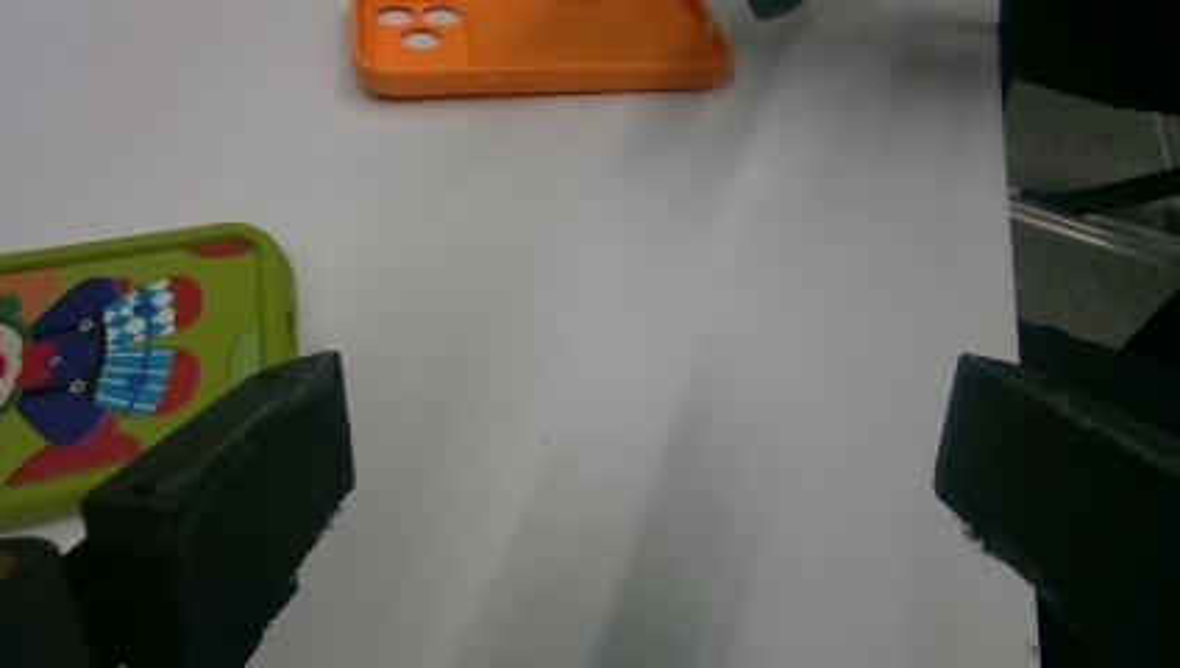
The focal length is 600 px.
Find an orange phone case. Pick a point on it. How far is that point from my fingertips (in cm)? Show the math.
Where the fingertips would meet: pixel (644, 368), depth ≈ 11.2 cm
Orange phone case: pixel (435, 48), depth ≈ 24.9 cm
Ahead = object depth − fingertip depth = 24.9 − 11.2 = 13.7 cm
Right of the fingertips ≈ -7.4 cm
Down from the fingertips ≈ -12.5 cm
Distance = √(ahead² + right² + down²) = √(13.7² + (-7.4)² + (-12.5)²) = 20.0 cm
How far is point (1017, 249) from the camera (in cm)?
105.6
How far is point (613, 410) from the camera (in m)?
0.17
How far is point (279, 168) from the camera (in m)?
0.20
